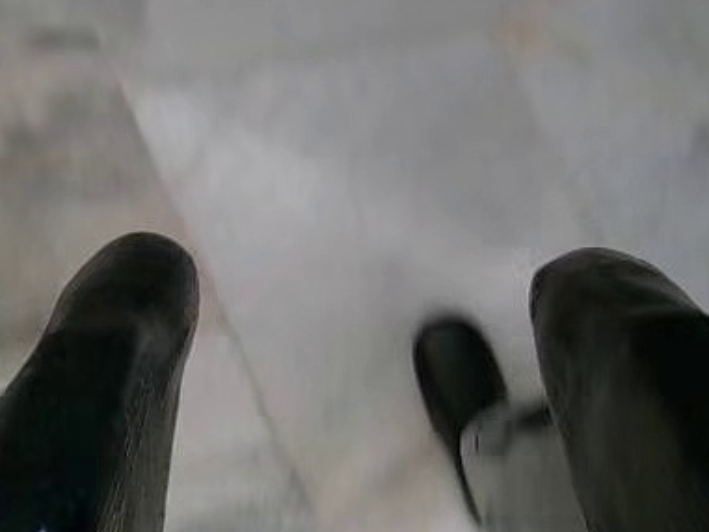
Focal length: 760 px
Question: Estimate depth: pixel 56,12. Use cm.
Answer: Approximately 63.4 centimeters

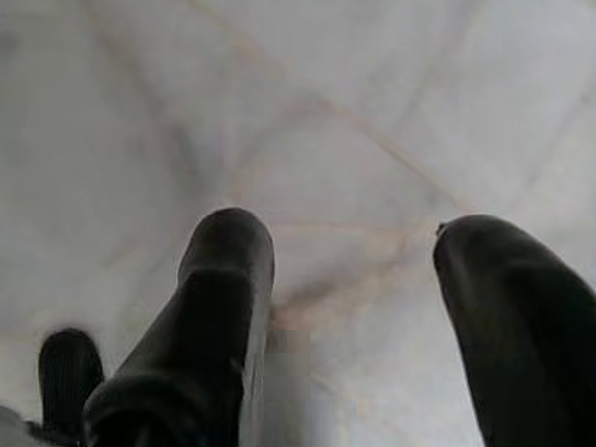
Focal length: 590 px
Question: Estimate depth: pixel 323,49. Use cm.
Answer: Approximately 61.5 centimeters

